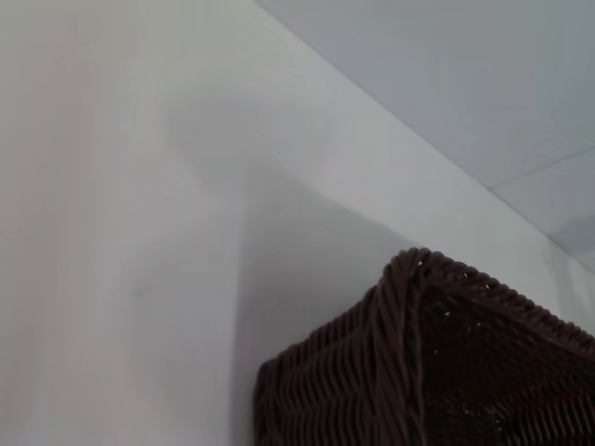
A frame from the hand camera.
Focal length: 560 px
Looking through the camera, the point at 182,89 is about 32.6 centimetres away.
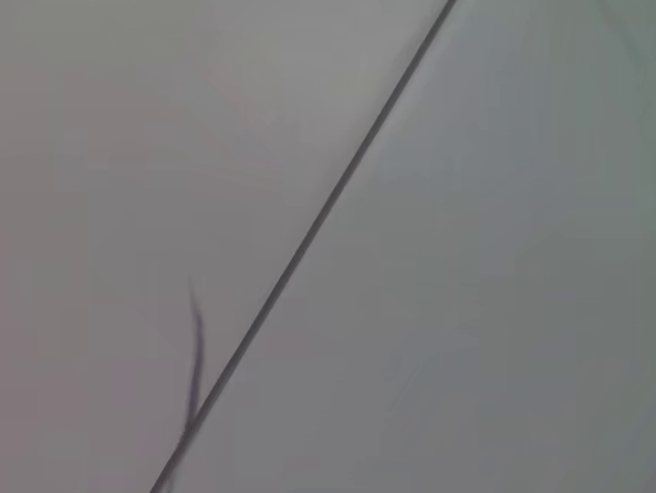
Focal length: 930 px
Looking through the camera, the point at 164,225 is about 33.9 centimetres away.
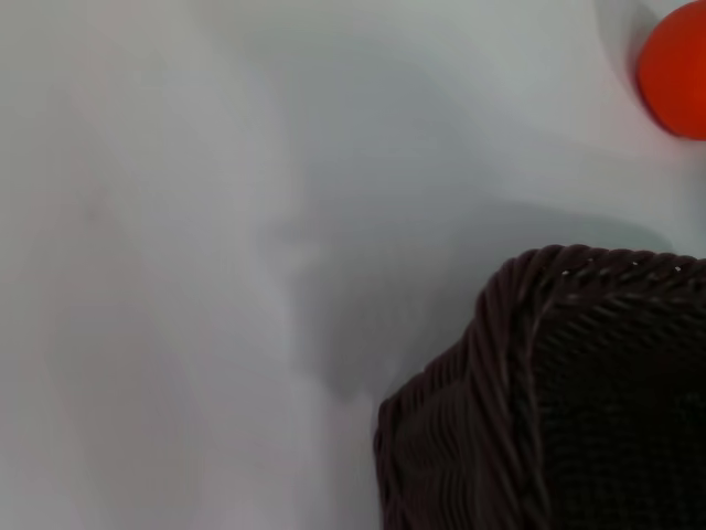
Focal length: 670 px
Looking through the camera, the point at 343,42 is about 31.7 centimetres away.
